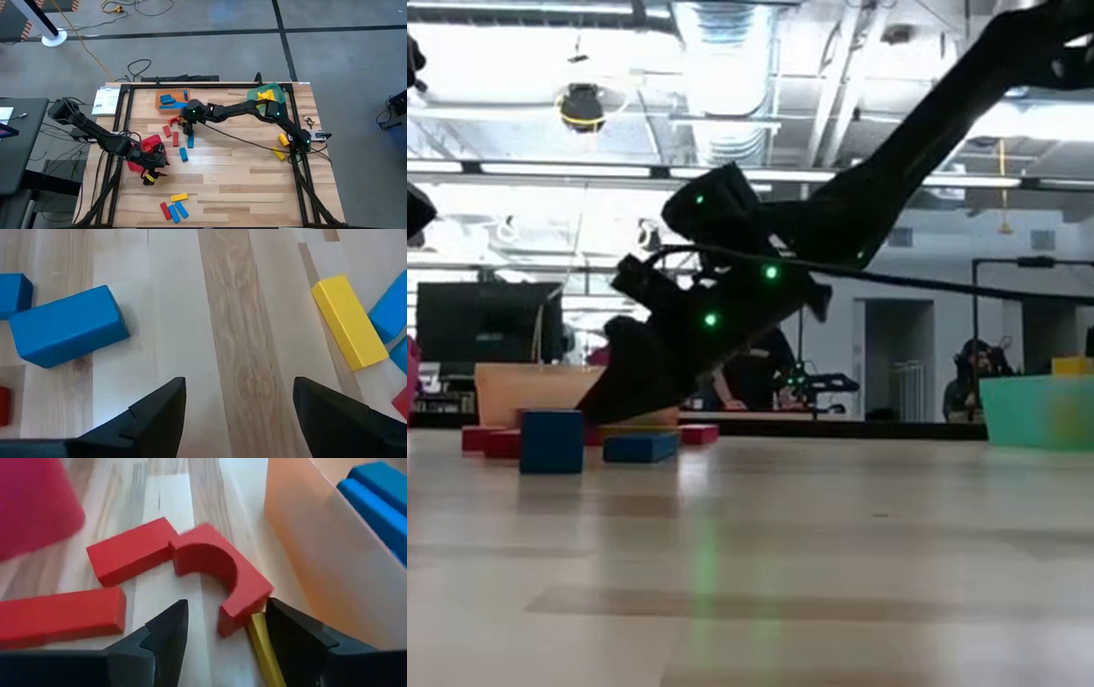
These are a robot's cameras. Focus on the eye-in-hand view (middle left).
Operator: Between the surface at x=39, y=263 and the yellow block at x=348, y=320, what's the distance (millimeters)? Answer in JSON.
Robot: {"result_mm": 242}
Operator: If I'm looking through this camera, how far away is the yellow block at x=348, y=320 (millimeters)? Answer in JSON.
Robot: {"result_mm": 186}
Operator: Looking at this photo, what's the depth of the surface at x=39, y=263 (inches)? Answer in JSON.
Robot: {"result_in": 8.0}
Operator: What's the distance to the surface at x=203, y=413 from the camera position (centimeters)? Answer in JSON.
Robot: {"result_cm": 17.3}
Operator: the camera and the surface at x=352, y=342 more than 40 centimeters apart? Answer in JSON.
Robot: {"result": false}
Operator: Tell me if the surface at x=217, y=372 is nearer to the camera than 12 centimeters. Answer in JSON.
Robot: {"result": false}
